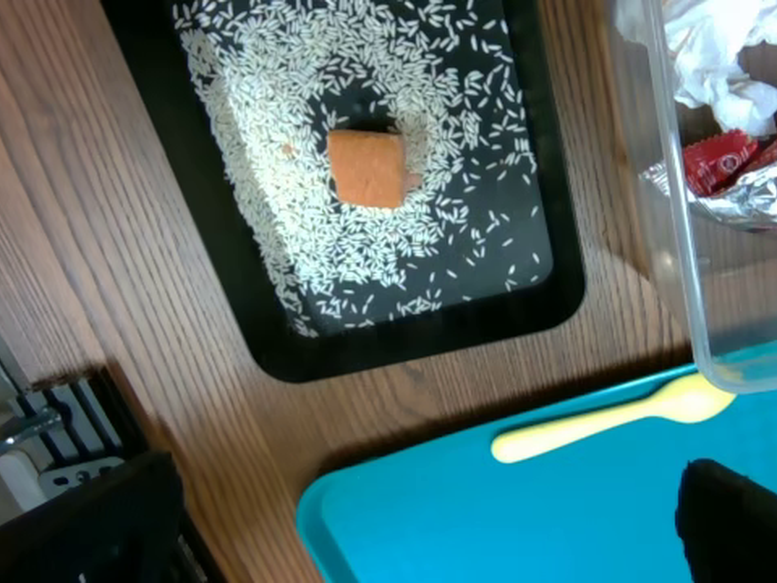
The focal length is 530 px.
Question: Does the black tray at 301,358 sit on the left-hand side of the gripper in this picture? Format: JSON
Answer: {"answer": true}

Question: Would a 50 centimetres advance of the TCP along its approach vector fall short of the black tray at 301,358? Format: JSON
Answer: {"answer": false}

